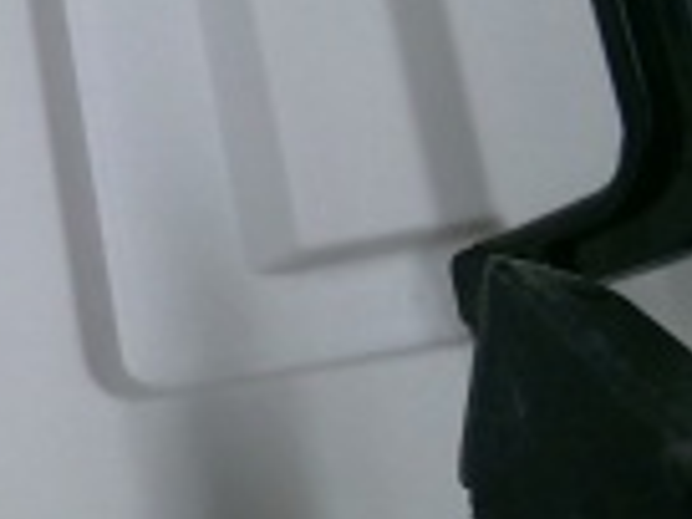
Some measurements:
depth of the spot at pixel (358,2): 16.9 centimeters
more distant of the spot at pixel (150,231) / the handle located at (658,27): the spot at pixel (150,231)
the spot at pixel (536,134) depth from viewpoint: 16.5 centimeters
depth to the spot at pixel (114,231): 16.2 centimeters
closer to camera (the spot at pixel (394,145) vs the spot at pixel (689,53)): the spot at pixel (689,53)
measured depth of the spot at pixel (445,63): 16.7 centimeters
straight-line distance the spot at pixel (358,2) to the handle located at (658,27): 5.8 centimeters
